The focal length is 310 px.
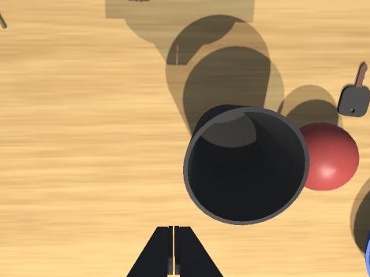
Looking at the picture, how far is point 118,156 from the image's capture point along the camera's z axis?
277mm

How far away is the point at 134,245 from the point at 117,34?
0.20m

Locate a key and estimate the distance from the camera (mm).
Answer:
[355, 97], 266 mm

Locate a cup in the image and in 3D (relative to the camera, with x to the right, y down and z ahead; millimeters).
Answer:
[244,164], at (53, 23, 271)

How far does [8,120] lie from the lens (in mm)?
263

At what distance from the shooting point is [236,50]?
0.25 m

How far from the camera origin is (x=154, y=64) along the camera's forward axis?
255 mm

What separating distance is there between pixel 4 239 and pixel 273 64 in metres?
0.30

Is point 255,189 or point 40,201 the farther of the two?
point 40,201

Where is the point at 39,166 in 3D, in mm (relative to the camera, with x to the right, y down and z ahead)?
(-132, 25, 276)

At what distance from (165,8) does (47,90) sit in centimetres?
12.0

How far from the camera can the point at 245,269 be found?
0.32 metres

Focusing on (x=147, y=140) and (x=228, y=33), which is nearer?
(x=228, y=33)

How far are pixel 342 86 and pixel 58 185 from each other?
0.885ft

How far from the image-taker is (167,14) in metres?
0.24

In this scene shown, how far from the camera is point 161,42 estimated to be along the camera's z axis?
0.25 meters

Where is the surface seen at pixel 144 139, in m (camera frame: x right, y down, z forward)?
(-0.036, 0.001, 0.273)

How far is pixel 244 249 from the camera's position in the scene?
0.31 meters

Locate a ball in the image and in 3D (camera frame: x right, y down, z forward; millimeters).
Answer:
(329, 156), at (106, 13, 226)
